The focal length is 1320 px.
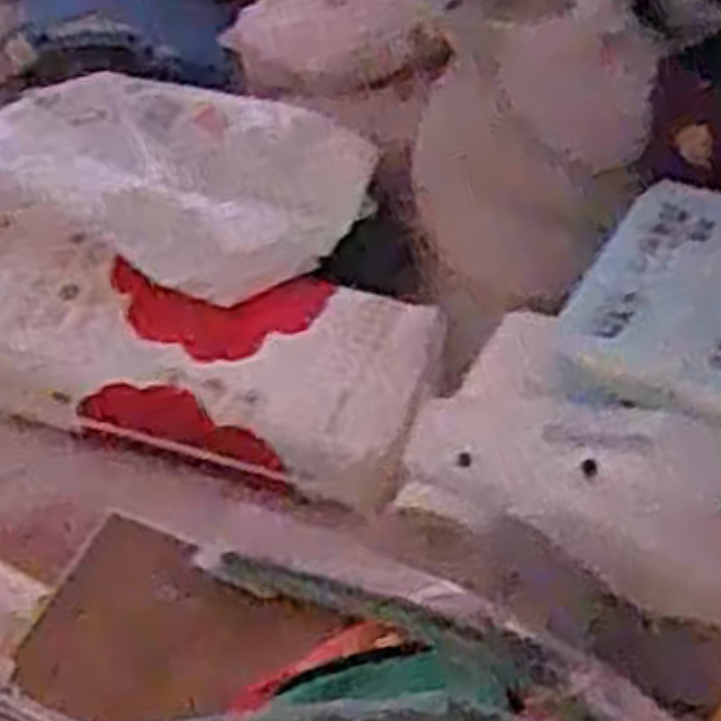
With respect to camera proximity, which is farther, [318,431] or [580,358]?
[318,431]

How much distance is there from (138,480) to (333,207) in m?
0.323

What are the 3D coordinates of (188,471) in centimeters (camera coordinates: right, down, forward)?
(-15.6, 10.0, 121.0)

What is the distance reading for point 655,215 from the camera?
1.080 meters

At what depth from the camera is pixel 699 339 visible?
0.997 metres

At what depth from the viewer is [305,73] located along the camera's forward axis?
1367 mm

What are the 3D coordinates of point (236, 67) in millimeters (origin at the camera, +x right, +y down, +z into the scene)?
(-132, -310, 1387)

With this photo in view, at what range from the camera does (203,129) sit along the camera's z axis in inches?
52.42

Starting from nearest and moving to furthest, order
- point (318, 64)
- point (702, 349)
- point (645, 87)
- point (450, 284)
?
point (702, 349)
point (645, 87)
point (450, 284)
point (318, 64)

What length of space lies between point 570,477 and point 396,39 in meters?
0.527

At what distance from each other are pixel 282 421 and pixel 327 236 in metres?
0.212

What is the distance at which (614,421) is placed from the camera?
3.159 feet

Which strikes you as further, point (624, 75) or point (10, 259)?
point (10, 259)

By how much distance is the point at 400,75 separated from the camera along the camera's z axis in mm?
1311

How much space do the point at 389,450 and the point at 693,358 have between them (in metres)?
0.280

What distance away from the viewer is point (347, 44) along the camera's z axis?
4.406 feet

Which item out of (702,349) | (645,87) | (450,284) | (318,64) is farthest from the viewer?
(318,64)

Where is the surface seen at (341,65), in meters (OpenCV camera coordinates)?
(-0.020, -0.308, 1.368)

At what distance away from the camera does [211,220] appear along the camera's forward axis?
124.6 cm

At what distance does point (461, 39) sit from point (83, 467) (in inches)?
20.66

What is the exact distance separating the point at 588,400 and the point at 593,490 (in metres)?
0.073

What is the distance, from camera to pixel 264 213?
4.202ft

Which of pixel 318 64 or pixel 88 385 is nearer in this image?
pixel 88 385
